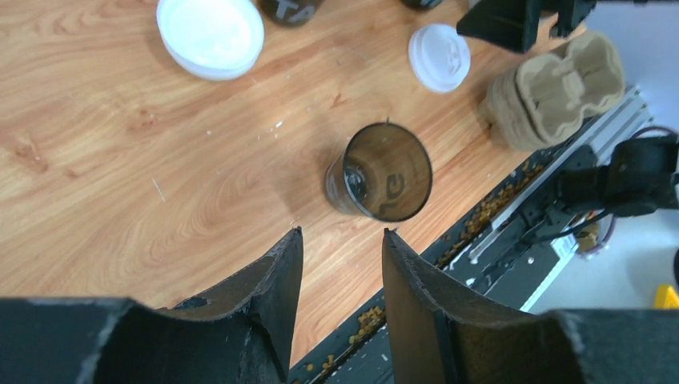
1. What's the camera-distance offset of the surface at (138, 215) beyond the surface at (643, 343)? (in centimeters) Digits only.
27
2. Which has the larger distance to the camera, the surface at (422, 356) or the surface at (604, 193)?
surface at (604, 193)
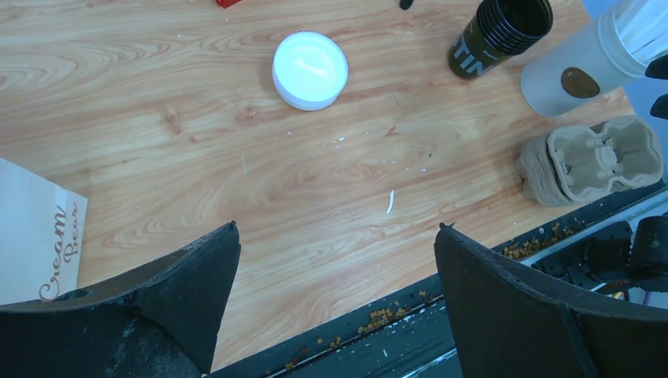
3. Which has the larger distance to the camera, the surface at (128, 225) or the surface at (354, 166)?
surface at (354, 166)
